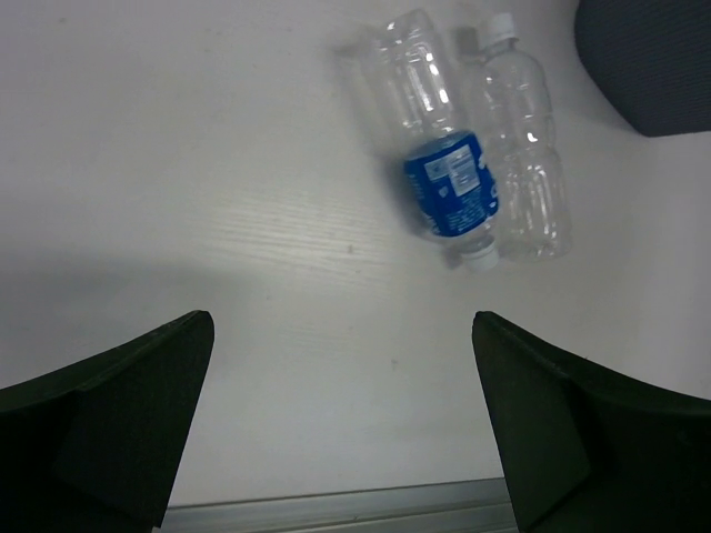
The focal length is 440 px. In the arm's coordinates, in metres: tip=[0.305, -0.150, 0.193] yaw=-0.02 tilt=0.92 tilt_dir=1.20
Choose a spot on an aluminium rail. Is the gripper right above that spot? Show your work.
Aluminium rail: pixel (333, 513)
Where the gripper would land: (246, 284)
Error right in the picture ≈ 0.071 m
Error up in the picture ≈ -0.199 m
Picture right, in the arm's axes = (cos(yaw), sin(yaw)) = (cos(-0.02), sin(-0.02)) = (1.000, -0.020)
Picture up, in the arm's axes = (-sin(yaw), cos(yaw)) = (0.020, 1.000)
Move = error right × picture right + error up × picture up = 0.071 × (1.000, -0.020) + (-0.199) × (0.020, 1.000) = (0.067, -0.200) m
New position = tip + move = (0.305, -0.150) + (0.067, -0.200) = (0.372, -0.350) m
Length of the move = √(0.067² + (-0.200)²) = 0.211 m
Lined up (within 0.02 m)? 0.211 ≥ 0.02, so no
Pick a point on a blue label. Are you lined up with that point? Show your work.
Blue label: pixel (444, 189)
Where the gripper would land: (246, 284)
Error right in the picture ≈ 0.139 m
Error up in the picture ≈ 0.072 m
Picture right, in the arm's axes = (cos(yaw), sin(yaw)) = (cos(-0.02), sin(-0.02)) = (1.000, -0.020)
Picture up, in the arm's axes = (-sin(yaw), cos(yaw)) = (0.020, 1.000)
Move = error right × picture right + error up × picture up = 0.139 × (1.000, -0.020) + 0.072 × (0.020, 1.000) = (0.140, 0.069) m
New position = tip + move = (0.305, -0.150) + (0.140, 0.069) = (0.445, -0.081) m
Length of the move = √(0.140² + 0.069²) = 0.156 m
Lined up (within 0.02 m)? 0.156 ≥ 0.02, so no
